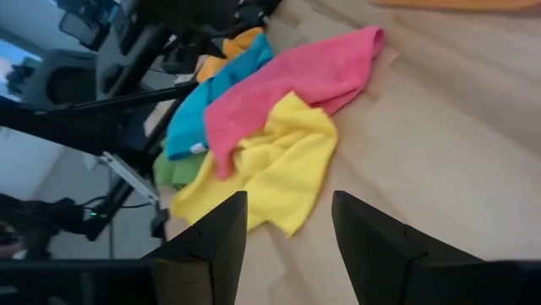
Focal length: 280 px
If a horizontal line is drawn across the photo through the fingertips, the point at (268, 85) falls above it.
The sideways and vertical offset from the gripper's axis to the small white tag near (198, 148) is 5 inches left and 4 inches down.
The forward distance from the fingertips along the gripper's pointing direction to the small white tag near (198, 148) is 13 inches.
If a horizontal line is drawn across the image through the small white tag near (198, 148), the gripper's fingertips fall below it.
